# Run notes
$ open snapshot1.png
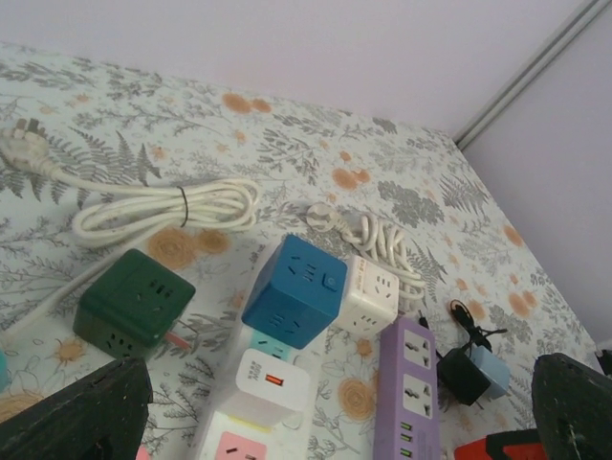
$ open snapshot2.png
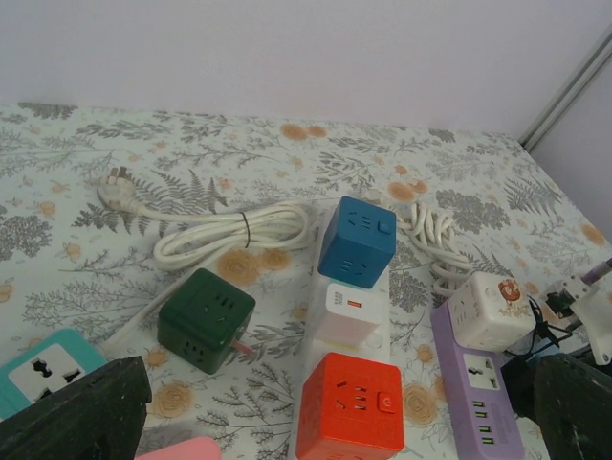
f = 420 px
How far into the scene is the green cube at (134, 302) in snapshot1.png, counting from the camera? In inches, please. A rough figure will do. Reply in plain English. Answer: Around 11 inches.
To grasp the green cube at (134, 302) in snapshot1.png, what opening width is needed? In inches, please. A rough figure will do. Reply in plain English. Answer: Roughly 2 inches.
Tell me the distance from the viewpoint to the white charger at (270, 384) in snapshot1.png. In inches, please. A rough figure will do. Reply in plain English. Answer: Approximately 10 inches.
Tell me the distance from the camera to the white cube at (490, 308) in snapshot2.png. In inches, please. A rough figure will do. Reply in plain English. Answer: Around 15 inches.
